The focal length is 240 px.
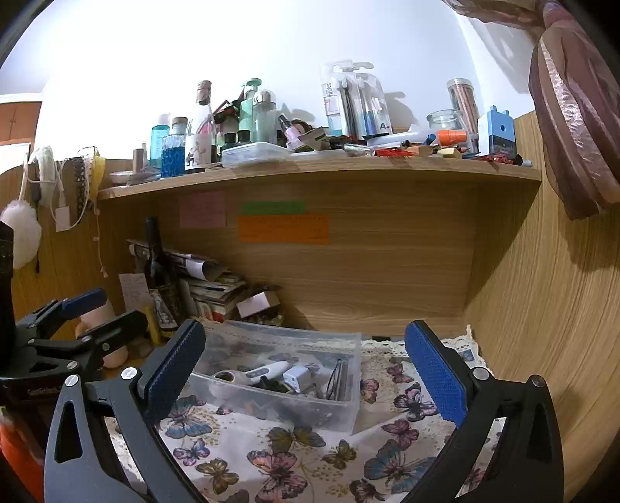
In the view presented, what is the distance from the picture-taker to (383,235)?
18.05 inches

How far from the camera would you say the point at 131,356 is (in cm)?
39.8

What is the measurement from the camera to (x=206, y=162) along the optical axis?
1.055 feet

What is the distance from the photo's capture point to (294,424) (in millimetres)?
277

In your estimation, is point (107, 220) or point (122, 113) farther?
point (122, 113)

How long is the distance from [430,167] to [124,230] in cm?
61.3

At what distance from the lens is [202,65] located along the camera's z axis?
454 mm

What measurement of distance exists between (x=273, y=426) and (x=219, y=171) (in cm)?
35.2

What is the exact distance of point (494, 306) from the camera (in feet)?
1.008

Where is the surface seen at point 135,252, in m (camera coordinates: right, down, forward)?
(-0.389, -0.011, 0.454)

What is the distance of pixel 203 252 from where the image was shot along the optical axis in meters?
0.569

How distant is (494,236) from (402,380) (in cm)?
29.8

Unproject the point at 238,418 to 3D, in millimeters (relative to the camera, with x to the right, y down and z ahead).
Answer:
(-96, 239, 284)

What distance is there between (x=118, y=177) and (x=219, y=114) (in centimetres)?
25.7

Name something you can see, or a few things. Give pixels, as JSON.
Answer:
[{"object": "curtain", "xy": [574, 116]}, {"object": "clear plastic bin", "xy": [341, 410]}]

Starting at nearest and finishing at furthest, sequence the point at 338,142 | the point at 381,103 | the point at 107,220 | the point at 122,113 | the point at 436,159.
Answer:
the point at 436,159, the point at 338,142, the point at 381,103, the point at 107,220, the point at 122,113

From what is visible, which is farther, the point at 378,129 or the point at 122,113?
the point at 122,113

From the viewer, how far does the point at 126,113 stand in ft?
1.787
